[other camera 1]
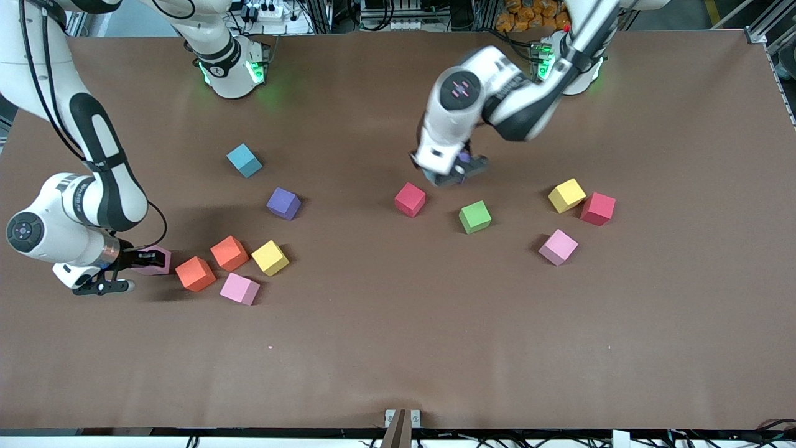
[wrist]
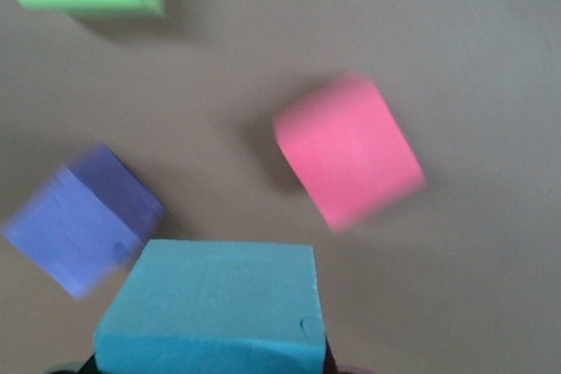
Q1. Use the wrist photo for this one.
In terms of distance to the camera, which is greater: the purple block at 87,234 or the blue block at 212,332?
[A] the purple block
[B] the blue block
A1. A

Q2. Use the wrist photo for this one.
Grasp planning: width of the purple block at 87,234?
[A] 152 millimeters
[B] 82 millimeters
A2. B

